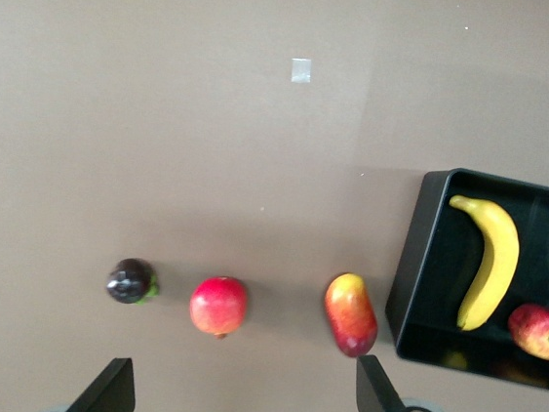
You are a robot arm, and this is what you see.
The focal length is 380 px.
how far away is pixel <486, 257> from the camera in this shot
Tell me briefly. 518 mm from the camera.
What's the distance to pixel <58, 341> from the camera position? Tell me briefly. 588 mm.
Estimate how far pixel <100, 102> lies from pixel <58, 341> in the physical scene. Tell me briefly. Roughly 380 mm.
